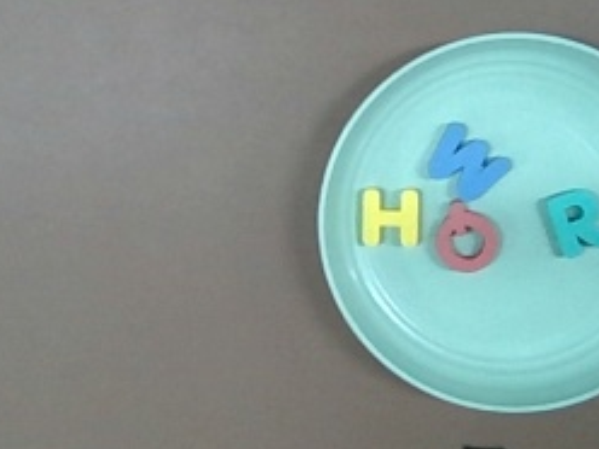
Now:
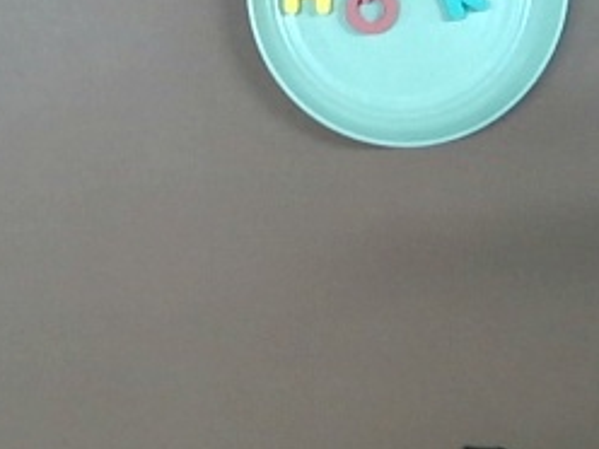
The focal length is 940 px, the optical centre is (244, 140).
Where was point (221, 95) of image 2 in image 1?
[287, 329]
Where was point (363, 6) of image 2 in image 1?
[457, 237]
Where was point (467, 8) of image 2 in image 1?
[584, 243]
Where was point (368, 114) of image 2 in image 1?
[460, 365]
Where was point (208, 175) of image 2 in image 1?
[271, 419]
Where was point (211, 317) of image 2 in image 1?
out of view
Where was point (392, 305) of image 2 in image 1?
out of view
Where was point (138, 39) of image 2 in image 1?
[194, 262]
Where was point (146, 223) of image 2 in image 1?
out of view
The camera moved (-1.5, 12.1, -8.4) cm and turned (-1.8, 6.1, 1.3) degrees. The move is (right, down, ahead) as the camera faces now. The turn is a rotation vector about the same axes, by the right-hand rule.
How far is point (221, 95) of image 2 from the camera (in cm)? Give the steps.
In image 1: (287, 329)
Lens distortion: small
Without the rotation = (287, 329) rotated by (1.8, -6.1, -1.3) degrees = (191, 299)
Disparity in y = 299 - 95 = 204 px
Pixels from centre = 299 - 140 = 159 px
Depth = (focal length · move down - pixels from centre · move ahead) / disparity = (940 · 12.1 - 159 · (-8.4)) / 204 = (11374 - (-1335.6)) / 204 = 12709.6 / 204 = 62.3 cm
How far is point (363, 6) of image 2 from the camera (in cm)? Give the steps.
In image 1: (457, 237)
Lens distortion: small
Without the rotation = (457, 237) rotated by (1.8, -6.1, -1.3) degrees = (355, 202)
Disparity in y = 202 - 6 = 196 px
Pixels from centre = 202 - 140 = 62 px
Depth = (focal length · move down - pixels from centre · move ahead) / disparity = (940 · 12.1 - 62 · (-8.4)) / 196 = (11374 - (-520.8)) / 196 = 11894.8 / 196 = 60.7 cm
